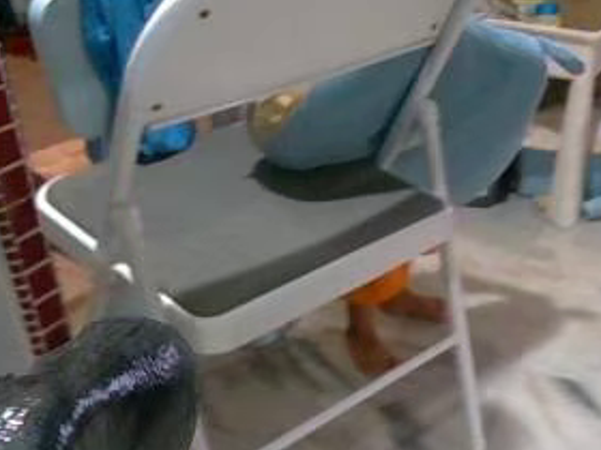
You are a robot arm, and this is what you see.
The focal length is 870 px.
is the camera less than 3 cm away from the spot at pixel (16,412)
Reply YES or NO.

NO.

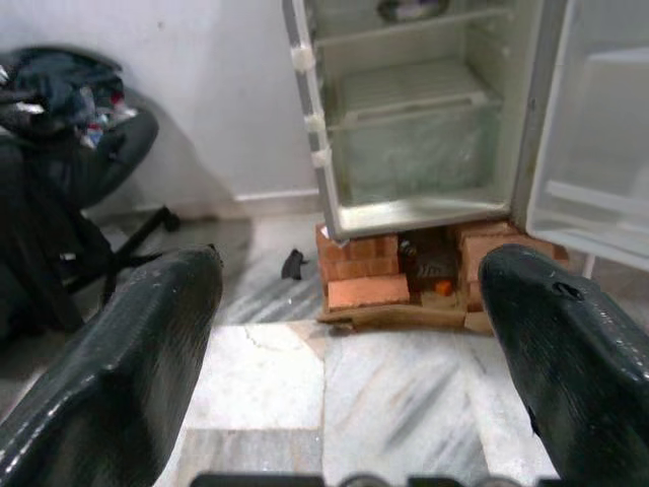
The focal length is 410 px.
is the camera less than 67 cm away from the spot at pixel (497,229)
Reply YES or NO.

NO.

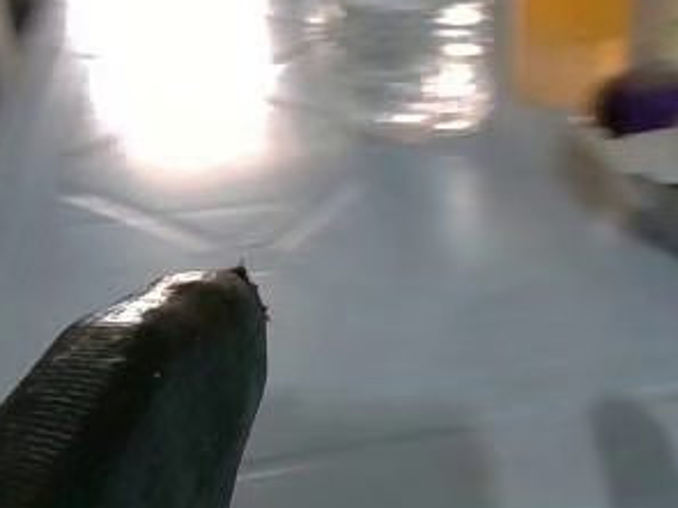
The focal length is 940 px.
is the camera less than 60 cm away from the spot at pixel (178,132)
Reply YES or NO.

YES.

